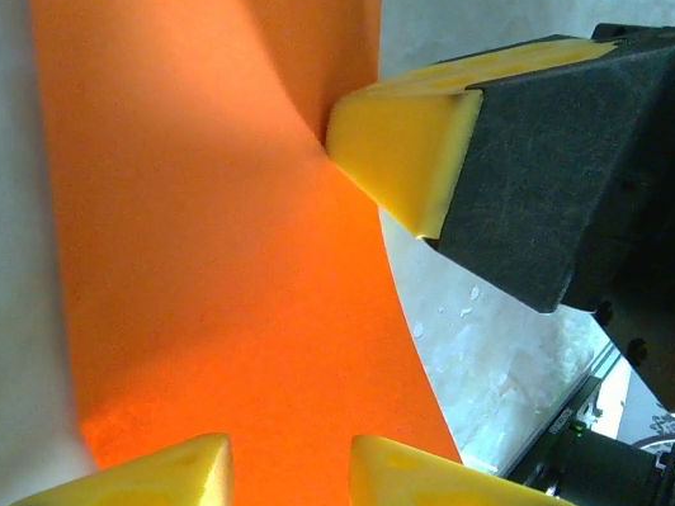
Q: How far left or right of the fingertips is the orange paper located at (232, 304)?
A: That's 1.4 cm left.
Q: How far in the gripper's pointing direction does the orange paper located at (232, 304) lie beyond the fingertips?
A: Still 3.7 cm.
